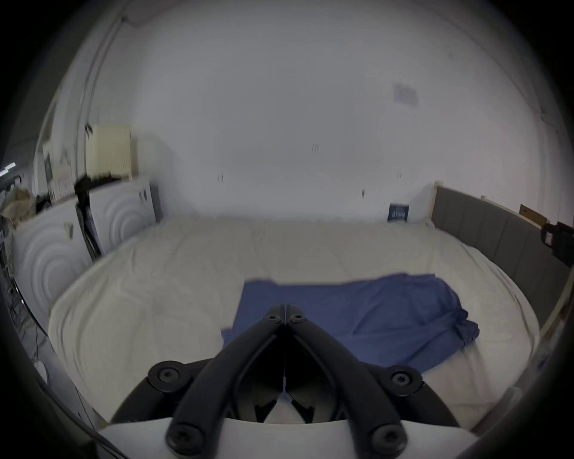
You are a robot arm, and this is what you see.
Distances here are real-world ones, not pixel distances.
Q: How distant is pixel <244, 329> from pixel <425, 172>?
A: ~56.7 inches
Q: Quick check: how far is pixel <425, 201> from pixel <180, 254>?
A: ~63.0 inches
Q: depth of pixel <144, 294>
A: ~14.7 inches
Q: depth of pixel <404, 220> relative to pixel <346, 238>, how much more
A: ~12.5 inches
